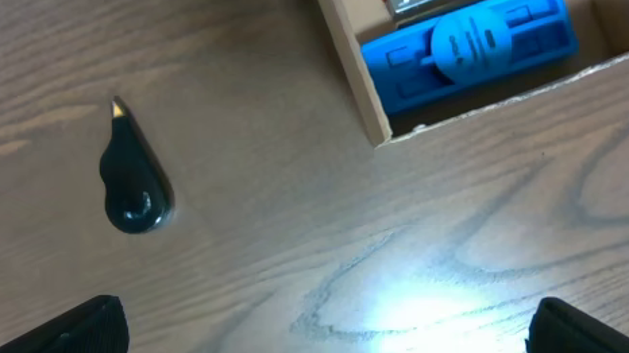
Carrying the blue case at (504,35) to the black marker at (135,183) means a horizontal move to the left in the frame.
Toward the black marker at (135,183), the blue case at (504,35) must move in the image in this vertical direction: down.
